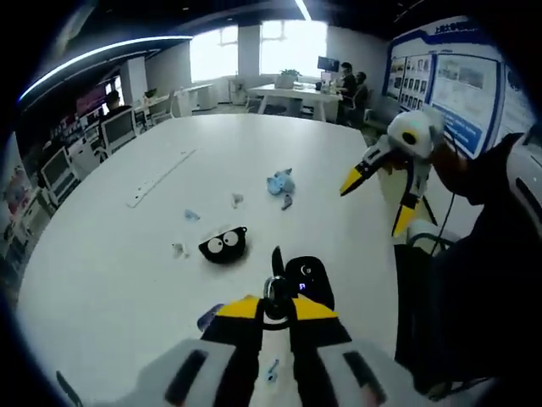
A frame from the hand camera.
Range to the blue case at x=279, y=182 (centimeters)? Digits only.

36.0

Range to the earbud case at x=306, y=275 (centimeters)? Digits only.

22.5

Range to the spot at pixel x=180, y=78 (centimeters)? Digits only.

367.6

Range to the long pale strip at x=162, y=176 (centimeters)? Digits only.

41.8

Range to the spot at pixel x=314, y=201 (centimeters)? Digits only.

35.5

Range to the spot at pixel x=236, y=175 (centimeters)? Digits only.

41.3

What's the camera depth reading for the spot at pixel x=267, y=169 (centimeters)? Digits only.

43.3

